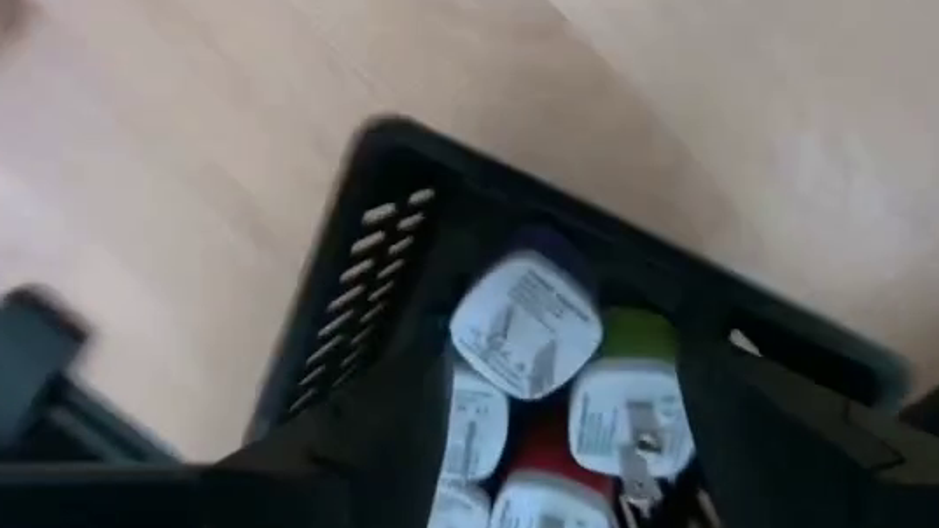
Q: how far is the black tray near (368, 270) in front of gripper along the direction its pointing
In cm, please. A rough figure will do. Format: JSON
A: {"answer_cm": 2}
